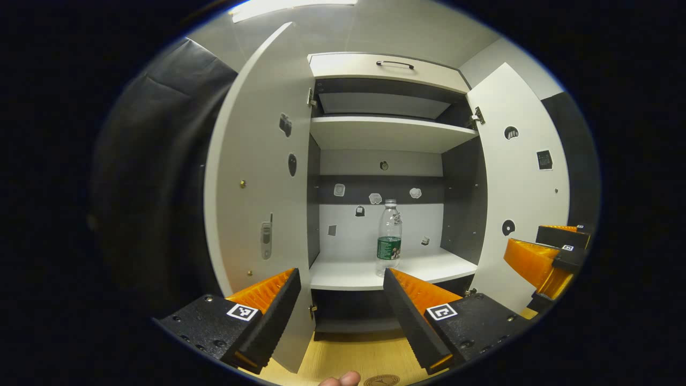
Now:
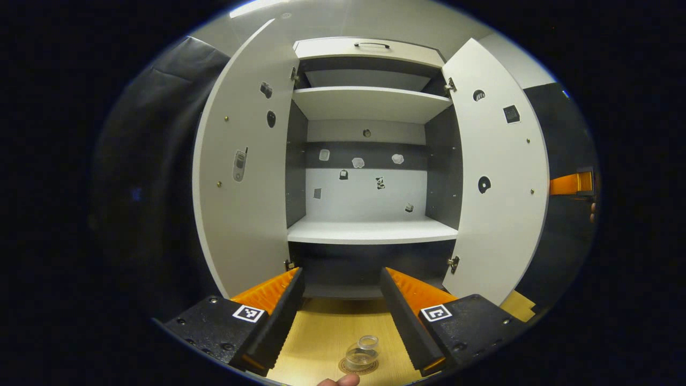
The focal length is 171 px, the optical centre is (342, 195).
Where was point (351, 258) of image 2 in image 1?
[368, 294]
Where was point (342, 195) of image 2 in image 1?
[358, 232]
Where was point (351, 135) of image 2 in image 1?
[367, 168]
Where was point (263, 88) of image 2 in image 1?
[282, 123]
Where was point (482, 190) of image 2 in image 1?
[506, 232]
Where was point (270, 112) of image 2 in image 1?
[291, 156]
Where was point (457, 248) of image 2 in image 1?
[475, 282]
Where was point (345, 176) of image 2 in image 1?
[361, 212]
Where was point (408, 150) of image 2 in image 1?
[425, 183]
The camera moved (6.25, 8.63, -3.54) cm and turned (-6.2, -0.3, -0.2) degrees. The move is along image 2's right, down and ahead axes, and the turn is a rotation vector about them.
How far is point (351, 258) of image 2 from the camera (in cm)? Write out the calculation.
Match in image 1: (368, 294)
Lens distortion: too large to triangulate
Depth by eye ≈ 62.5 cm
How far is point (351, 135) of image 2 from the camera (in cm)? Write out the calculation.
Match in image 1: (367, 168)
Lens distortion: too large to triangulate
Depth by eye ≈ 63.8 cm
